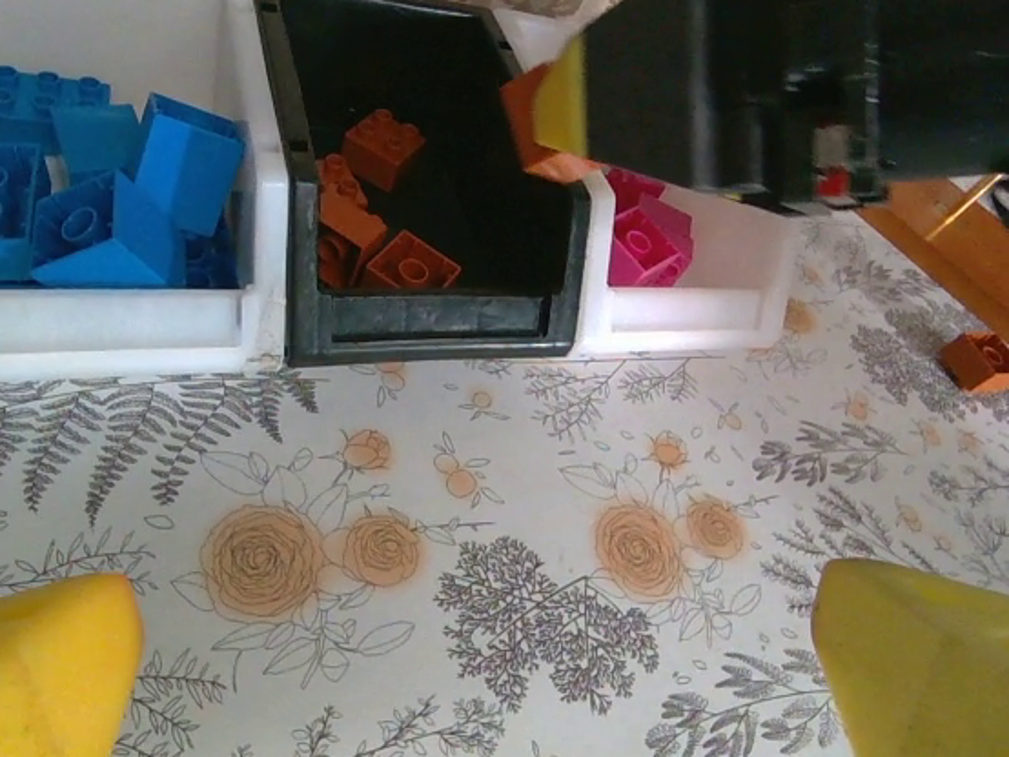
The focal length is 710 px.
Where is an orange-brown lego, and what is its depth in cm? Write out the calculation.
Position in the image: (978, 361)
Edge pixels: (959, 337), (1001, 389)
Span in pixels = √((1001 − 959)² + (389 − 337)²) = 67 px
Physical span ≈ 4.0 cm
Distance from the camera = focal length × physical span ÷ span in pixels = 710 × 4.0 ÷ 67 = 42.4 cm
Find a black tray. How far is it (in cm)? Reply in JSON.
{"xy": [348, 51], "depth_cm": 34.8}
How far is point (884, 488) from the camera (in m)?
0.35
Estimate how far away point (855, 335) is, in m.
0.43
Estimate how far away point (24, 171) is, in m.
0.25
